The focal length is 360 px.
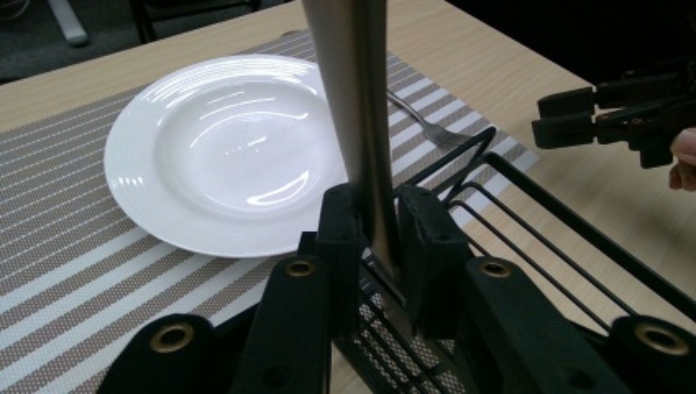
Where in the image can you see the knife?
(353, 105)

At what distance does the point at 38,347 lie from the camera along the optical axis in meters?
0.205

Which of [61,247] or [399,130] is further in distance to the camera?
[399,130]

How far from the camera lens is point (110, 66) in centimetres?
35.9

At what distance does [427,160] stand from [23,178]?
32.6 centimetres

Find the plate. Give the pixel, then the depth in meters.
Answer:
[222, 148], 0.299 meters

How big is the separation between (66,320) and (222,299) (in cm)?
9.1

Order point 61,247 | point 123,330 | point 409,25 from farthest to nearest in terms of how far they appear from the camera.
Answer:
point 409,25 → point 61,247 → point 123,330

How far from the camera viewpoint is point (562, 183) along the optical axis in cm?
32.9

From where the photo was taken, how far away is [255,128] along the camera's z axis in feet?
1.035

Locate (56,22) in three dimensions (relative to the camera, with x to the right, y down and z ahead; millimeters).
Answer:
(-1172, -705, 1423)

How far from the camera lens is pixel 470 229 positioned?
0.287 metres

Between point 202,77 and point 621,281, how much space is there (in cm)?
38.1

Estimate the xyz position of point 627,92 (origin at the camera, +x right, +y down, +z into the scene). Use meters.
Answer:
(0.218, -0.082, 0.276)

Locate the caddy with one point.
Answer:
[526,204]

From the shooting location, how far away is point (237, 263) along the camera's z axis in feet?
0.812

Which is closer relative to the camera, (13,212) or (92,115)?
(13,212)

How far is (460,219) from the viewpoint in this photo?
0.292 m

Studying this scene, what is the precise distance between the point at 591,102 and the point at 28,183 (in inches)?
17.64

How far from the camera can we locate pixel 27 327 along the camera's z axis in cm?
21.0
